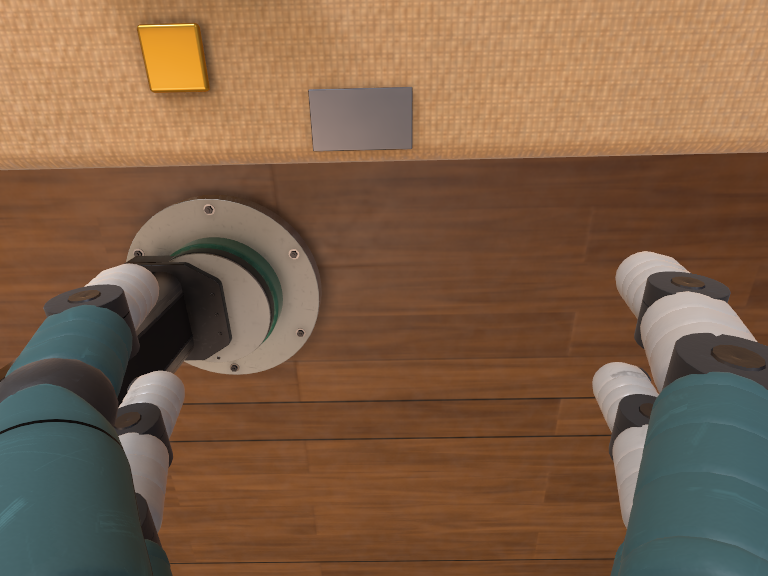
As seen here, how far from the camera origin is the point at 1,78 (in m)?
0.294

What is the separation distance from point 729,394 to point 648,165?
1142 mm

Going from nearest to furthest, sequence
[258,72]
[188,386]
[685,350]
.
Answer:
[685,350], [258,72], [188,386]

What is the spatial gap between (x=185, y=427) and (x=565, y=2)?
1404 millimetres

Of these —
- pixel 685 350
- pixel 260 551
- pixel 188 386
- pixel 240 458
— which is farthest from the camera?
pixel 260 551

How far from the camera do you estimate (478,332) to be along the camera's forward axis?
1.190 m

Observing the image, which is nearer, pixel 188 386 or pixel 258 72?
pixel 258 72

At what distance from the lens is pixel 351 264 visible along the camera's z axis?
3.654 ft

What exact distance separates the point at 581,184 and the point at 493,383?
1.910 feet

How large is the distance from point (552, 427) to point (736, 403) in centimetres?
139.7

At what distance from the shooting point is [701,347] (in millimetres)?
75

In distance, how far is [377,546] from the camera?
153.2 centimetres

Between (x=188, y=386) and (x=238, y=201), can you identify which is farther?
(x=188, y=386)

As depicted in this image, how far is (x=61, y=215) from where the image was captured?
3.501 ft

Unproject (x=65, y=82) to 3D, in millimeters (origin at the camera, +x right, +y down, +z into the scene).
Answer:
(-213, -138, 295)

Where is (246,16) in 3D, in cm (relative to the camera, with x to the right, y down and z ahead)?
(-8.7, -17.2, 27.9)

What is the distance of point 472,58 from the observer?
0.288 metres

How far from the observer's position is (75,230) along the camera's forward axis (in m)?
1.082

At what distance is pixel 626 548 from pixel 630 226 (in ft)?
3.881

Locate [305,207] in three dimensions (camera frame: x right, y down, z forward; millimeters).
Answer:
(-188, -193, 1056)

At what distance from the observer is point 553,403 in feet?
4.210

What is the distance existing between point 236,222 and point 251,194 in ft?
0.255

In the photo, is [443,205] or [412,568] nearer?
[443,205]
